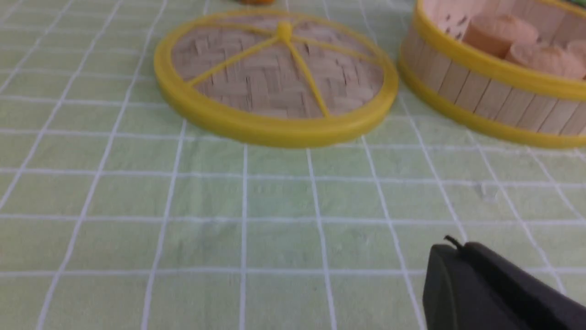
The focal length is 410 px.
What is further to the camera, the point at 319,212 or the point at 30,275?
the point at 319,212

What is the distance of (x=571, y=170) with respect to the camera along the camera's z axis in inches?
13.25

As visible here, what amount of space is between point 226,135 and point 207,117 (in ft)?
0.06

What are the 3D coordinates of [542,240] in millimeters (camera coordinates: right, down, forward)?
(165, 47, 277)

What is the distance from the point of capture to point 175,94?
0.32 meters

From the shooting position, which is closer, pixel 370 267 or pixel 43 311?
pixel 43 311

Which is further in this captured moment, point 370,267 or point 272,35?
point 272,35

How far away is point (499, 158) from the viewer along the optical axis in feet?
1.11

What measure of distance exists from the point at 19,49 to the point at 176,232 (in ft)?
0.84

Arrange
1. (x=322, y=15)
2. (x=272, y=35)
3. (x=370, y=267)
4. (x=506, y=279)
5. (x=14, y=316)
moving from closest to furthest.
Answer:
1. (x=506, y=279)
2. (x=14, y=316)
3. (x=370, y=267)
4. (x=272, y=35)
5. (x=322, y=15)

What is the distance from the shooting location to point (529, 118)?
0.34 meters

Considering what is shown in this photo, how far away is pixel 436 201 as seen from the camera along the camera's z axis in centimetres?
29.2

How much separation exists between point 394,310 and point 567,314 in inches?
5.94

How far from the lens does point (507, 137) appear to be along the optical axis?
0.35m

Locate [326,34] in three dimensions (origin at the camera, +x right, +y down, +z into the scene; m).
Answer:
(0.031, -0.132, 0.401)

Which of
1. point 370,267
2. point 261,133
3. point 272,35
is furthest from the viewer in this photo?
point 272,35

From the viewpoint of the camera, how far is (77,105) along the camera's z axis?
32.1 cm

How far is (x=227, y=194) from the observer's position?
273 millimetres

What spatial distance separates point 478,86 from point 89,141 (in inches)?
11.90

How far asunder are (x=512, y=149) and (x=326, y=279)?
215mm

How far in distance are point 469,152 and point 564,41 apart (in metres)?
0.23

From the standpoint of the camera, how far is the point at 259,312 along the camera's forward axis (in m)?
0.22

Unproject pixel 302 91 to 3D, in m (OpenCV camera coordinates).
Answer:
(0.006, -0.063, 0.329)
